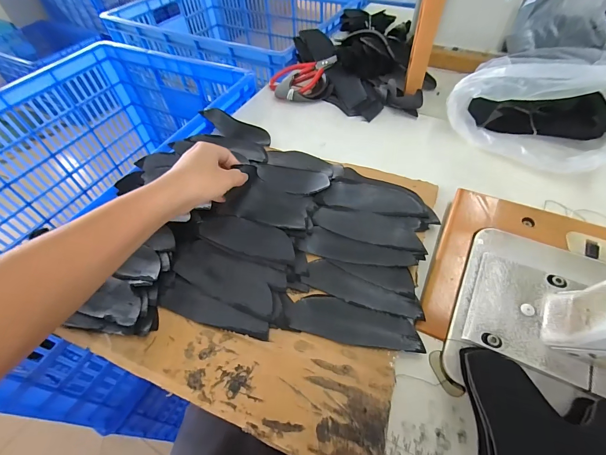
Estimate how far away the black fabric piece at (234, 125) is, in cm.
53.8
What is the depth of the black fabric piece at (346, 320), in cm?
31.4
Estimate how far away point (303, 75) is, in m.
0.587
